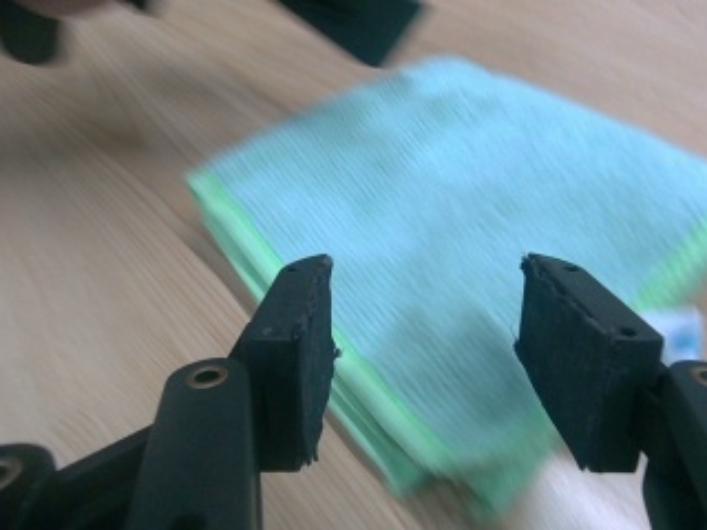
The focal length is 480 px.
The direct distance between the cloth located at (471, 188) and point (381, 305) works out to 5 cm.
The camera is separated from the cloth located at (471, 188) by 15 cm.
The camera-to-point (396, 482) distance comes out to 12 cm.
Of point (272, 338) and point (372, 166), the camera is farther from point (372, 166).
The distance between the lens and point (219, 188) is 17 cm.
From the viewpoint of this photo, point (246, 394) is 6 cm away.
